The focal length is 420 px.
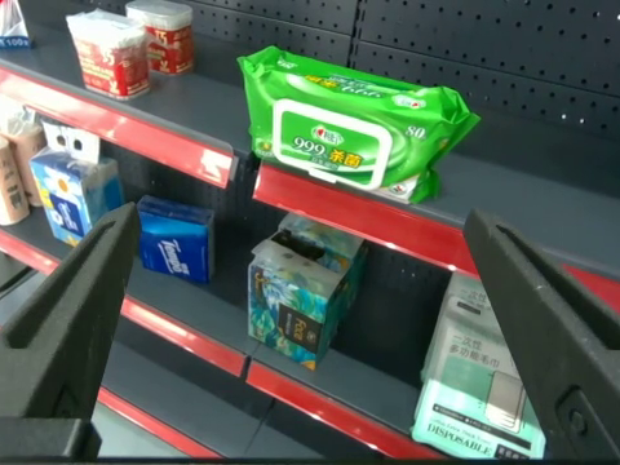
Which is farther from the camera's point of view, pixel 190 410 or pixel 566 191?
pixel 190 410

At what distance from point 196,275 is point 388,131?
581 millimetres

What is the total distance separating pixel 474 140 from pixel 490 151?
0.089 ft

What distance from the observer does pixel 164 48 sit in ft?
1.860

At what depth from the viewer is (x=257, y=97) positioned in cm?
40.0

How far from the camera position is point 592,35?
541mm

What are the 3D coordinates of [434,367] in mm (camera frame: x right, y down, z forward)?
(189, 206, 668)

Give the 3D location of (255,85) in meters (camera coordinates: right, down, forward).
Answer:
(-0.052, -0.137, 0.395)

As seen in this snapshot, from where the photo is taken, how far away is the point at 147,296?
2.683 feet

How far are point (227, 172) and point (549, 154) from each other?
1.267 feet

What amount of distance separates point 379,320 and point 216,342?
11.98 inches

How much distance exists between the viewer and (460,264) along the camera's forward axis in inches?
16.03

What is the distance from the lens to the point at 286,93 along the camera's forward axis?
38.6 centimetres

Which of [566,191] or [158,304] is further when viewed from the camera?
[158,304]

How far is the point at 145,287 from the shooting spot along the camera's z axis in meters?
0.834

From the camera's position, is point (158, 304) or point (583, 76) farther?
point (158, 304)

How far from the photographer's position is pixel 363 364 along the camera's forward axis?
74.1 cm
